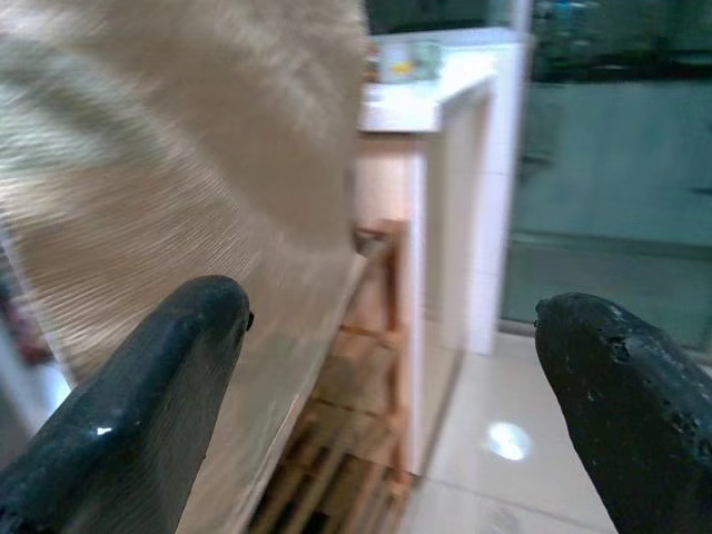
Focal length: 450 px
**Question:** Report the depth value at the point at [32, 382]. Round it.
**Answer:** approximately 22 cm

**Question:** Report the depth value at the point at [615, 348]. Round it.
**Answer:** approximately 7 cm

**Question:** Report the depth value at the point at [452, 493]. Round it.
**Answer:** approximately 94 cm

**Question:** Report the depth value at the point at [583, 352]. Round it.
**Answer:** approximately 8 cm

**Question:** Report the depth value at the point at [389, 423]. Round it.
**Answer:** approximately 79 cm

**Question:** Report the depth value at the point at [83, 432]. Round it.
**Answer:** approximately 6 cm

